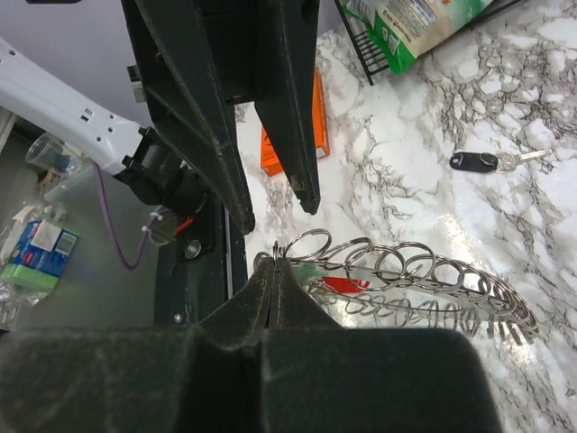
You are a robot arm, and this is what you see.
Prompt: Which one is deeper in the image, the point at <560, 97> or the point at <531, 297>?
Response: the point at <560, 97>

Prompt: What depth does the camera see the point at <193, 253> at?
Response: 20.6 inches

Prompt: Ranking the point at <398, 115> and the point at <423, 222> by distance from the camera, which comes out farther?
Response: the point at <398, 115>

